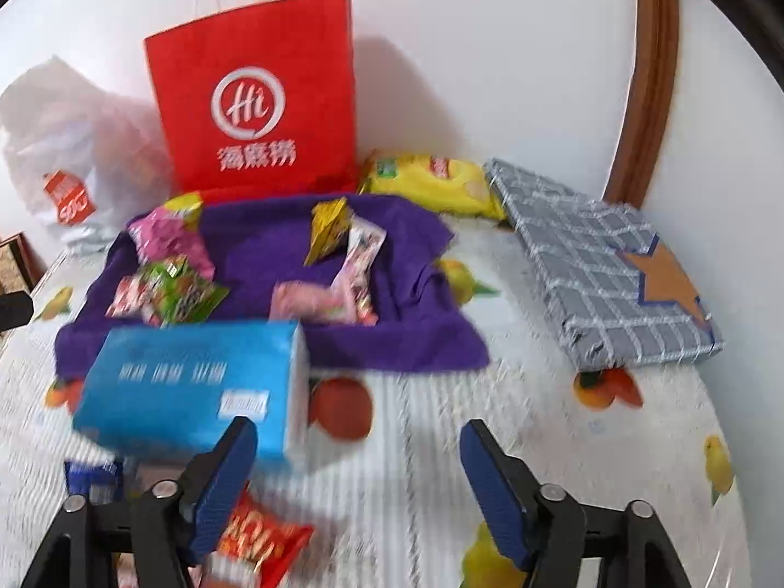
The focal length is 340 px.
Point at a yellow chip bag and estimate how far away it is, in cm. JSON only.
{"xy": [330, 218], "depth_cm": 29.4}
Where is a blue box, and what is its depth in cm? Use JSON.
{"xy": [163, 394], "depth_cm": 17.0}
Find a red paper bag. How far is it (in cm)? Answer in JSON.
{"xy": [254, 86], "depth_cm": 26.9}
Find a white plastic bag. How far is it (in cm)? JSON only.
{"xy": [108, 173], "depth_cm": 29.7}
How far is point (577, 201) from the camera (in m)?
0.41
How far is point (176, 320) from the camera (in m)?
0.26
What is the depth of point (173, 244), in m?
0.29
